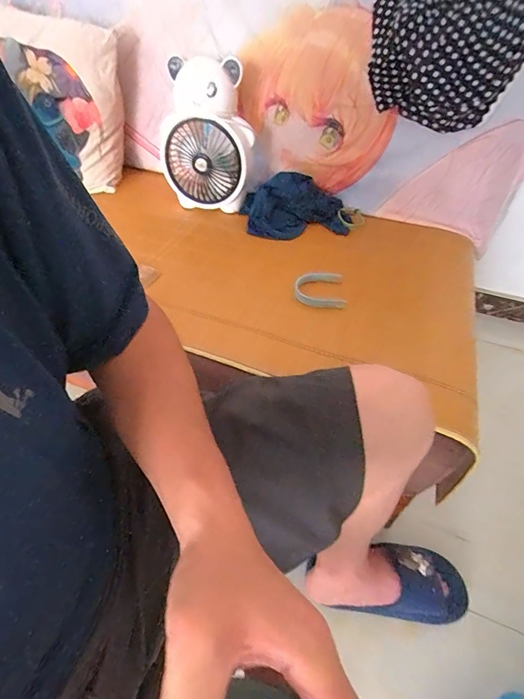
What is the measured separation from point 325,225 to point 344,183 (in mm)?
117

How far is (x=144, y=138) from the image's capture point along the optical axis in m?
1.03

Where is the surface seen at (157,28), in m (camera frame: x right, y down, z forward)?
(-0.245, -0.754, 0.861)

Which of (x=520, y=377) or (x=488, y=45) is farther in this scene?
(x=520, y=377)

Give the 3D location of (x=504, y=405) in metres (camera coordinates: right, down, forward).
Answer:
(0.633, 0.146, 0.957)

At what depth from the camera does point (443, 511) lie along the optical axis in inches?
31.13

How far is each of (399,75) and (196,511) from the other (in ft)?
2.74

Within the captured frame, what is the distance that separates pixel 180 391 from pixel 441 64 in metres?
0.77

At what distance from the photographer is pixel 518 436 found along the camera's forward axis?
0.90 m

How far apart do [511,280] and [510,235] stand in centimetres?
16.0

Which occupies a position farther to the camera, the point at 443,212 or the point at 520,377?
the point at 520,377

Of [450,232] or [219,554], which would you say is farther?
[450,232]

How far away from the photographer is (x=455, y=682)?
61.5 centimetres

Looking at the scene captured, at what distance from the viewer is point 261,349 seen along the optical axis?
2.105 ft

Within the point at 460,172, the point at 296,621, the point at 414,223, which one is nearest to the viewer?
the point at 296,621

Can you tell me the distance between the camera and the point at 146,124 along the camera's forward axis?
100.9cm

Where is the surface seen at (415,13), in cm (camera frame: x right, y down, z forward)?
(28.2, -61.7, 67.4)

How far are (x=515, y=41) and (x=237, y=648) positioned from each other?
0.94 m

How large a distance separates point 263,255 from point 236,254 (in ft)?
0.20

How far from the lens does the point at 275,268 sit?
0.78 metres

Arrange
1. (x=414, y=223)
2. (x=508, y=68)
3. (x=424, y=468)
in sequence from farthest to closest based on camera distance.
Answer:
(x=414, y=223) → (x=508, y=68) → (x=424, y=468)

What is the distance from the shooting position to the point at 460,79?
0.68 metres

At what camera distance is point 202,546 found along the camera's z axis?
0.22m
